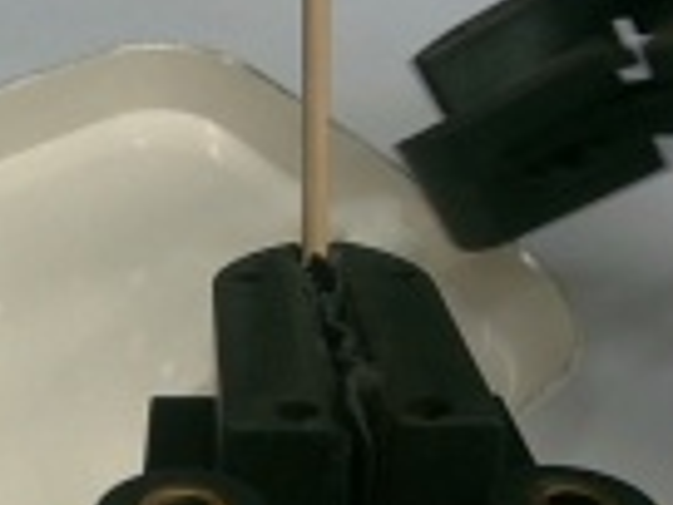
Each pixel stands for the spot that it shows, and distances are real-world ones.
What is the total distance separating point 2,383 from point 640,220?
18.3 cm

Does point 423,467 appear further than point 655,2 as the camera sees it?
No

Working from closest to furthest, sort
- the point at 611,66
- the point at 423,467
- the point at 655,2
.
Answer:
the point at 423,467 < the point at 611,66 < the point at 655,2

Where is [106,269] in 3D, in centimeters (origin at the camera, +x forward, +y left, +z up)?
(25.1, 5.5, -0.4)

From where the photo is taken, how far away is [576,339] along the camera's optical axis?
0.24m

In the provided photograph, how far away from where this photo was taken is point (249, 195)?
0.928ft

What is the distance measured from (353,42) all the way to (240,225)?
0.11 meters

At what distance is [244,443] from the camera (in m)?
0.07

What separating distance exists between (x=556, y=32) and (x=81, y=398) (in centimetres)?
12.4

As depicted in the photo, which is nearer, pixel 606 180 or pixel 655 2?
pixel 606 180

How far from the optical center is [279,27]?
0.36 m

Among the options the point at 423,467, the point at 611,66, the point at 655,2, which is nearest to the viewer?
the point at 423,467

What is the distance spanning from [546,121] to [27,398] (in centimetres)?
11.6

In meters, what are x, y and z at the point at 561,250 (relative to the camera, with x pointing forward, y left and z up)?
(0.294, -0.059, 0.000)

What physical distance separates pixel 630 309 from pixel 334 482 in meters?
0.22

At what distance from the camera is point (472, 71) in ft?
0.77

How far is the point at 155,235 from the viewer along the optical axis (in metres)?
0.26

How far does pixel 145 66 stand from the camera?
0.30 metres

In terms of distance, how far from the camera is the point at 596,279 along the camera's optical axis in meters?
0.29

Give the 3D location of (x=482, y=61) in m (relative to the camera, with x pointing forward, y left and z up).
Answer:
(0.232, -0.030, 0.040)

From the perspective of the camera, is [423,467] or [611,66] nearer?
[423,467]

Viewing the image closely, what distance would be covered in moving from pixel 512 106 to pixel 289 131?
115mm

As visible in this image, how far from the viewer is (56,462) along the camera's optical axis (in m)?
0.21
